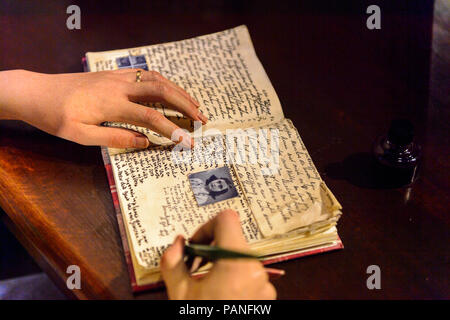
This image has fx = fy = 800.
How far off is the surface at [112, 155] from the black-and-white photograph at [212, 186] (m)?

Around 0.109 m

Which of these two is further from the camera: the black-and-white photograph at [212, 186], the green pen at [223, 255]?

The black-and-white photograph

the depth at the surface at [186, 77] (m)?

Around 0.878 m

How far off is the surface at [118, 124] from whoever took this picture (m)?

Around 0.814 m

